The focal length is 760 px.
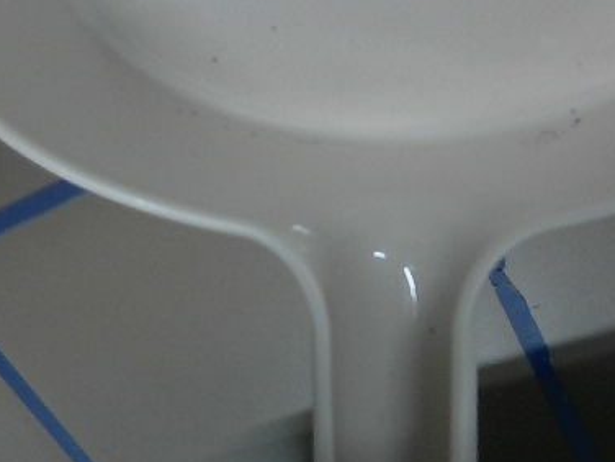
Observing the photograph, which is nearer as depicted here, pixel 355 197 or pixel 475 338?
pixel 355 197

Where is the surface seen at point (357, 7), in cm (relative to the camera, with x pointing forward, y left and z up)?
(19.0, -1.2, 5.5)

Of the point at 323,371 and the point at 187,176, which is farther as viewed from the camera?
the point at 187,176

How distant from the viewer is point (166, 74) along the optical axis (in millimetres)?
197

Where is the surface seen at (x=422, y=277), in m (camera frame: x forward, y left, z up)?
(0.158, -0.024, -0.010)

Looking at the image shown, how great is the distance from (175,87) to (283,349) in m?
0.176

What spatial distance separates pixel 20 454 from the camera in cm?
40.2

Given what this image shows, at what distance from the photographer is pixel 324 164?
0.185m

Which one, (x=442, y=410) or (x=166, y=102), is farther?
(x=166, y=102)

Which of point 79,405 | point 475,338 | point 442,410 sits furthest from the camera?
point 79,405

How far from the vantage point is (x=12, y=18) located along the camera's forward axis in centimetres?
18.1

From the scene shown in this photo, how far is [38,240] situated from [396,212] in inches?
8.63

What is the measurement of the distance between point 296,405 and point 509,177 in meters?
0.214

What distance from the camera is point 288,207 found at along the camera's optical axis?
0.173 metres

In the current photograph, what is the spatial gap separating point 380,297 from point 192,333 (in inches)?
8.20

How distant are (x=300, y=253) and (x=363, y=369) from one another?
30 mm

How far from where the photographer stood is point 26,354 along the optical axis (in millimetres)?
370

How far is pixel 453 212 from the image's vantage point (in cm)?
16.9

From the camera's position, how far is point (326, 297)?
159mm

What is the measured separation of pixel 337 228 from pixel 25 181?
0.672ft

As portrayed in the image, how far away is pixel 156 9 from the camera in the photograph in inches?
7.72

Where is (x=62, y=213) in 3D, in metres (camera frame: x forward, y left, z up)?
(0.331, 0.105, 0.007)

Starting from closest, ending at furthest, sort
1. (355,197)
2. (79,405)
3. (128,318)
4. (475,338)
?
(355,197), (475,338), (128,318), (79,405)
